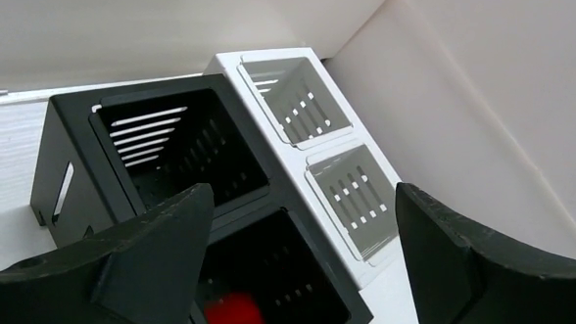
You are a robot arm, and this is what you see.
How much left-right adjustment before the fingers are lined up with the red lego at [238, 322]?
A: 4.8 cm to the right
B: 4.8 cm to the left
B
Do we move right or left to line up with the white bins at [227, 66]?
A: right
B: left
B
Under 30 cm from my fingertips to the black bins at [83, 110]?
A: Yes
B: No
A
